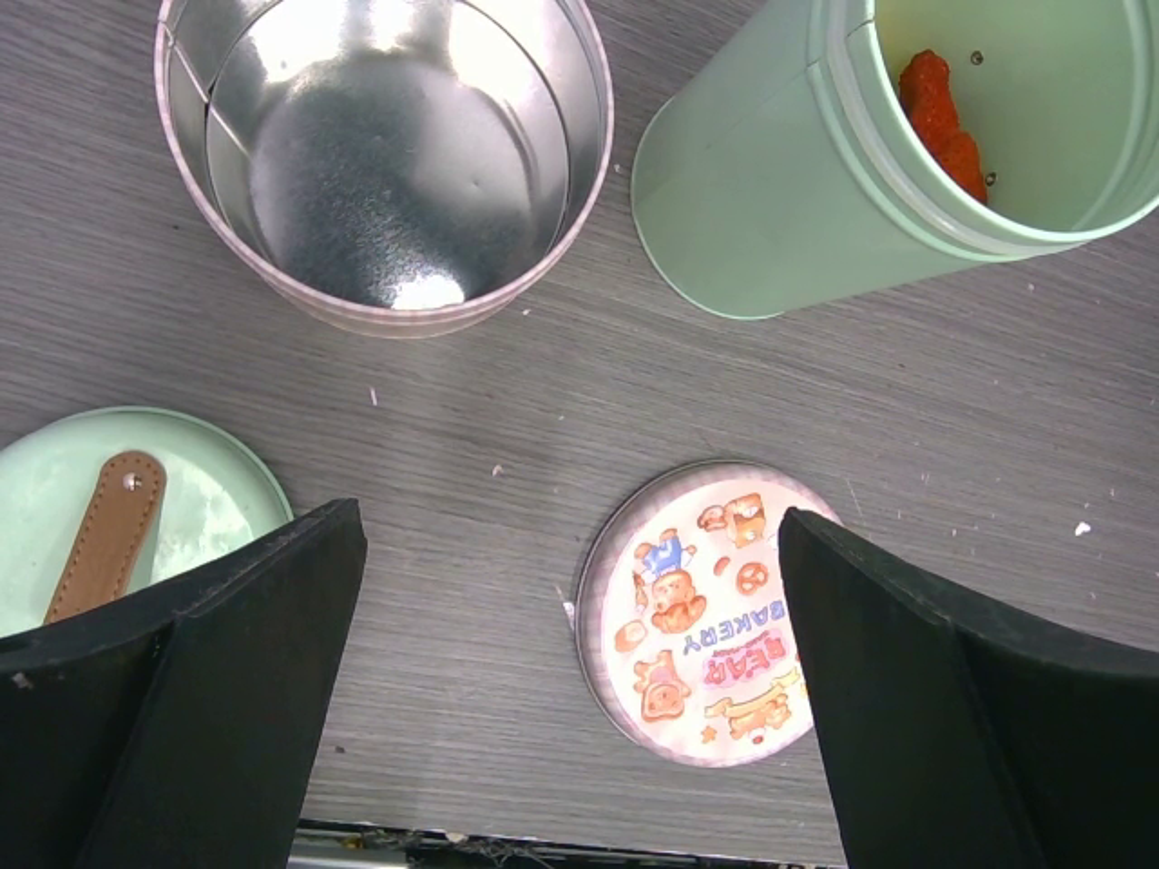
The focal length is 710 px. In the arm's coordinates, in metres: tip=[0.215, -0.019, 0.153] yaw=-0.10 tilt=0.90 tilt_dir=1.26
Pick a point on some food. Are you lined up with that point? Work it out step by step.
Food: at (928, 100)
Spot straight below the gripper: (478, 475)
Error right in the image ≈ 0.141 m
Error up in the image ≈ 0.135 m
Image right, in the arm's axes = (cos(yaw), sin(yaw)) = (cos(-0.10), sin(-0.10)) = (0.995, -0.100)
Image up, in the arm's axes = (-sin(yaw), cos(yaw)) = (0.100, 0.995)
Move = error right × image right + error up × image up = 0.141 × (0.995, -0.100) + 0.135 × (0.100, 0.995) = (0.154, 0.120) m
Target = tip + move = (0.215, -0.019) + (0.154, 0.120) = (0.369, 0.101) m
Distance to move = √(0.154² + 0.120²) = 0.195 m
Lined up (within 0.02 m)? 0.195 ≥ 0.02, so no
